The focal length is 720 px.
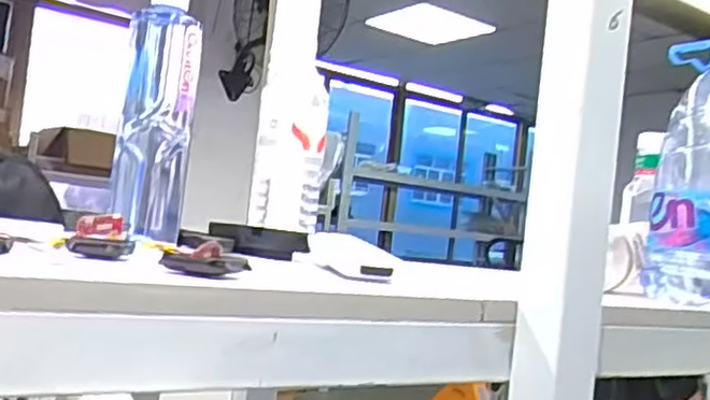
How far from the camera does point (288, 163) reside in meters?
0.713

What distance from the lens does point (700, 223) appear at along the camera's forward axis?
0.619 metres

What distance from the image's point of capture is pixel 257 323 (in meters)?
0.389

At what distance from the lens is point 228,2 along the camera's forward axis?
8.524ft

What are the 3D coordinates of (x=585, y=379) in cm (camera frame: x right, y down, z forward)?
(15.0, 11.6, 46.7)

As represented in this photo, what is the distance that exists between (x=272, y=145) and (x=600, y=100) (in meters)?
0.347

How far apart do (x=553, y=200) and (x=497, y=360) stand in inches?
4.50

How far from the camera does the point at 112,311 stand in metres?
0.349

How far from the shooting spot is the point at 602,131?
0.467m

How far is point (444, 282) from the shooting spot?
525 millimetres

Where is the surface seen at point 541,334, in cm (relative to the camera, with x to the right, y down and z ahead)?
(12.2, 8.8, 46.8)

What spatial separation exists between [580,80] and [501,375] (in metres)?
0.204

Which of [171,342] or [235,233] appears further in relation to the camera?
[235,233]

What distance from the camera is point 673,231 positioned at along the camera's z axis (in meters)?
0.630

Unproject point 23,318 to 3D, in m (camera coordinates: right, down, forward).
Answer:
(-0.150, 0.054, 0.325)

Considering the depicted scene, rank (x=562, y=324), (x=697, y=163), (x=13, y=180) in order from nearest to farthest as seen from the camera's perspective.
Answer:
(x=562, y=324), (x=697, y=163), (x=13, y=180)

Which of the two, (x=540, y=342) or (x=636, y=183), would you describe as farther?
(x=636, y=183)

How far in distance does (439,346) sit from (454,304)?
0.029 metres

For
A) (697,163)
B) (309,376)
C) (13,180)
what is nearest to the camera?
(309,376)

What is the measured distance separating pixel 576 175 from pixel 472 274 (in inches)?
4.32

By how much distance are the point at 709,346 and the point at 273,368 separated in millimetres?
414

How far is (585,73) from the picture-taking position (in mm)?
462
